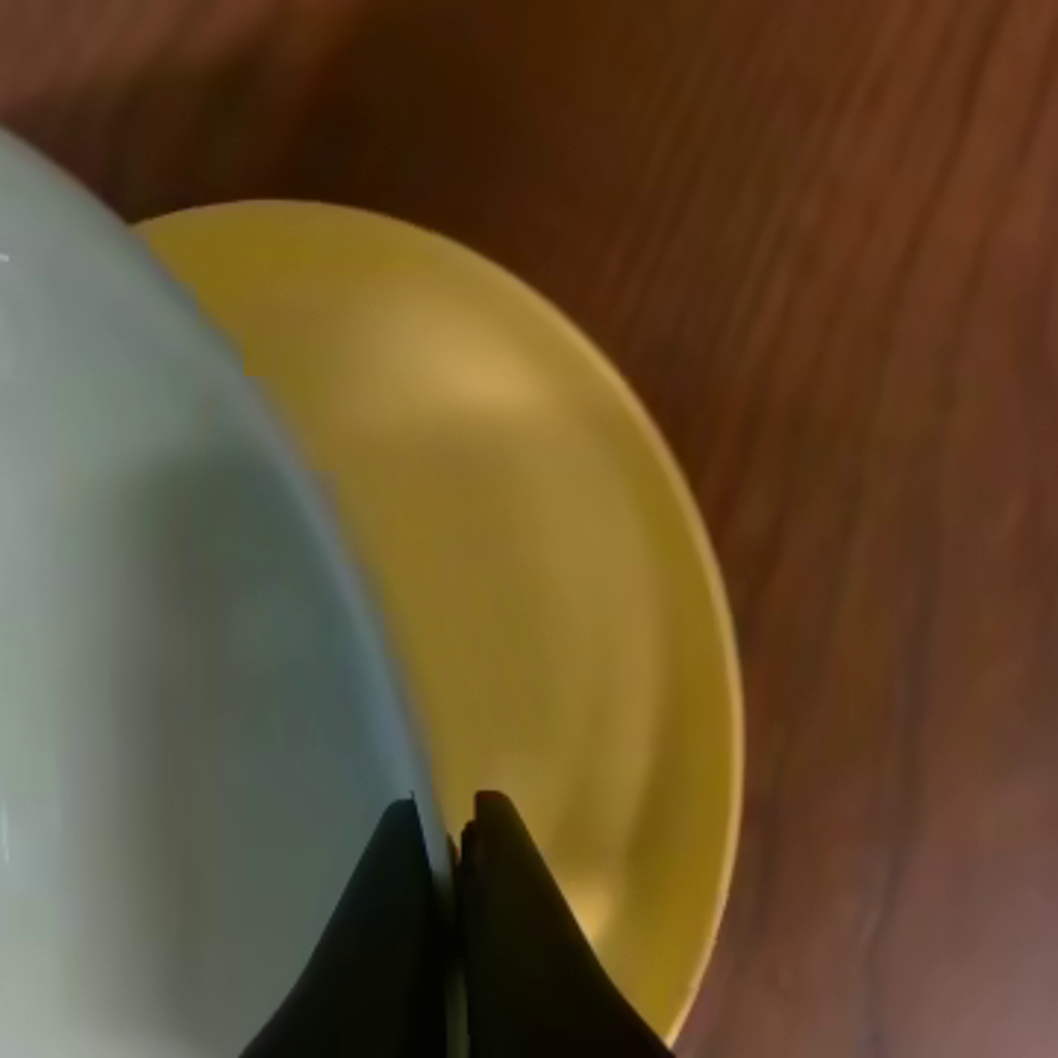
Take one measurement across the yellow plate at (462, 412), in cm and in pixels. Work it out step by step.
Real span ≈ 13.4 cm
Edge pixels: (333, 206), (713, 932)
Span in the image = √((713 - 333)² + (932 - 206)²) = 819 px
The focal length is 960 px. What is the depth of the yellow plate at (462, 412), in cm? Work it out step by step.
Distance from the camera = focal length · real span / span in the image = 960 · 13.4 / 819 = 15.7 cm
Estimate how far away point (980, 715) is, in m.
0.140
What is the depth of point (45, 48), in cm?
22.8
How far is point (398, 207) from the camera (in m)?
0.188
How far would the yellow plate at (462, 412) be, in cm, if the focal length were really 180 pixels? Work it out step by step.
Distance from the camera = focal length · real span / span in the image = 180 · 13.4 / 819 = 2.9 cm
